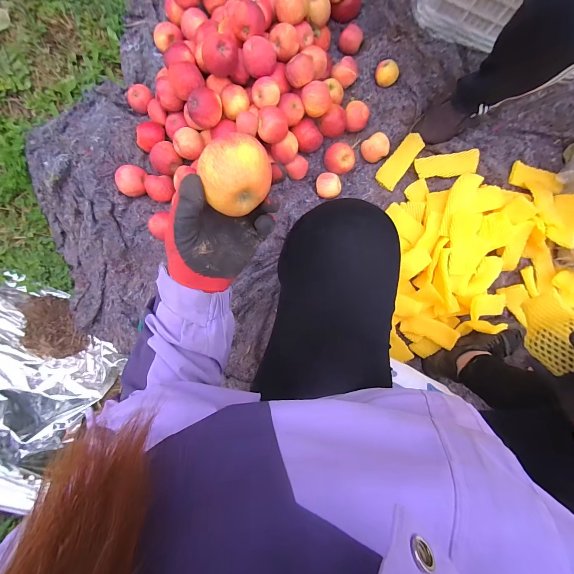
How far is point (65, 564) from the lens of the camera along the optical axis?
0.10 meters

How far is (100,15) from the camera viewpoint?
0.89 m

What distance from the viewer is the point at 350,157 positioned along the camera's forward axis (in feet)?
2.70

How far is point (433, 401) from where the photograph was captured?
1.200ft

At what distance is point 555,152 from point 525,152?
0.10 metres

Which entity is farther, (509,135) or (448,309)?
(509,135)

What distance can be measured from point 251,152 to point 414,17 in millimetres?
989

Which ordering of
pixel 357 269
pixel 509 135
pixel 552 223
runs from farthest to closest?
pixel 509 135
pixel 552 223
pixel 357 269

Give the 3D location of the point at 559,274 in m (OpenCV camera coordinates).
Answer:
(0.741, -0.033, 0.810)

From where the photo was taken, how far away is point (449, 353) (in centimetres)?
81.2

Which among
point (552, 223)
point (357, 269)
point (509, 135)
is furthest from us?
point (509, 135)

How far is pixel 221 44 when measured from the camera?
27.28 inches

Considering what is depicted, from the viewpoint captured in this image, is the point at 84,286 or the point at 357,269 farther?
the point at 84,286

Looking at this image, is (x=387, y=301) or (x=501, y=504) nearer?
(x=501, y=504)

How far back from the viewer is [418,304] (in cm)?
75.8

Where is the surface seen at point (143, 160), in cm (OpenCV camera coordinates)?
(-41.2, -36.3, 85.8)

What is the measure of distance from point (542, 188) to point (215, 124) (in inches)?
34.87

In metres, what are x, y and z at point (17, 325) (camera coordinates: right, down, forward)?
(-0.857, 0.123, 0.947)

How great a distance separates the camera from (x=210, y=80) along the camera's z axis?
0.76 meters

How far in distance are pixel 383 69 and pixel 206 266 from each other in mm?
867

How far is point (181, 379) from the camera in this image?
34.2 cm

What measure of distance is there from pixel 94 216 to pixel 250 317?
523 millimetres

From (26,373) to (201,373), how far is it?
941 millimetres
